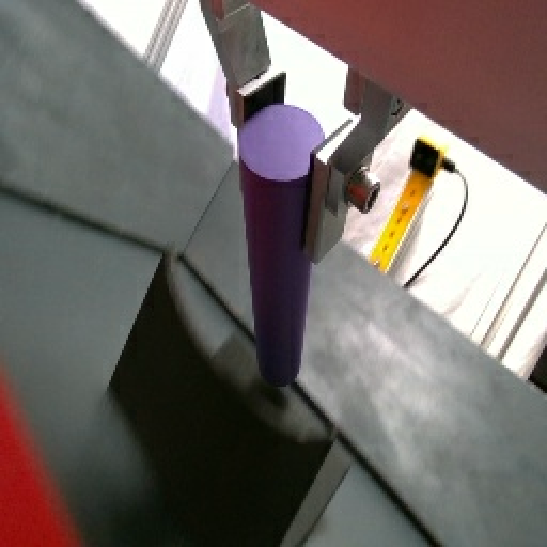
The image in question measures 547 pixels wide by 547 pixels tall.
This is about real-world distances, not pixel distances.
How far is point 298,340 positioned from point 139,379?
0.091 meters

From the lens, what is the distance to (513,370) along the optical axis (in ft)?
1.441

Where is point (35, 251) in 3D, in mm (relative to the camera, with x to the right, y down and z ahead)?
(-185, -15, 265)

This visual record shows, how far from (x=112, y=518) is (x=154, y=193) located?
36.9 cm

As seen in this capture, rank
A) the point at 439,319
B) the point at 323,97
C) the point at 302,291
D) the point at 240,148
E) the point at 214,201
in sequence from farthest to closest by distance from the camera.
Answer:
the point at 323,97 > the point at 214,201 > the point at 439,319 > the point at 302,291 > the point at 240,148

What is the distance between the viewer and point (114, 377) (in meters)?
0.198

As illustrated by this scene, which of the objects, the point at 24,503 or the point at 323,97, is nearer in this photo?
the point at 24,503

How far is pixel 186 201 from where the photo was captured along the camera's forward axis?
1.690ft

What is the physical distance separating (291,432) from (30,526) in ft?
0.308

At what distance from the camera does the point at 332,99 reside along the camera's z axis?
666 mm

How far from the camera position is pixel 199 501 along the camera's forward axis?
0.159 meters

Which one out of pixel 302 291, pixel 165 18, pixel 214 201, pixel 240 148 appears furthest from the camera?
pixel 165 18

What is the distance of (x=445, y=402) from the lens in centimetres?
37.2

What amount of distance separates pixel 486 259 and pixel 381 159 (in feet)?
0.685

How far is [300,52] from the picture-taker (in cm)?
73.0

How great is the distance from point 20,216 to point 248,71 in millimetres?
272

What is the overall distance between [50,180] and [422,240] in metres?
0.538

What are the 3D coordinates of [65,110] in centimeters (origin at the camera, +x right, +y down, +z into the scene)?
(-21.9, -13.5, 36.0)

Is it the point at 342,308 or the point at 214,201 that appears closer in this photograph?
the point at 342,308

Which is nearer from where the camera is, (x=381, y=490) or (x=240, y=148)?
(x=240, y=148)

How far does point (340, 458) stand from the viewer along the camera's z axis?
0.740 feet

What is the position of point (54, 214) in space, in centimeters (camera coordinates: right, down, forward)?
(-22.0, -4.8, 34.4)

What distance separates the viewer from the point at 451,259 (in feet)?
1.760
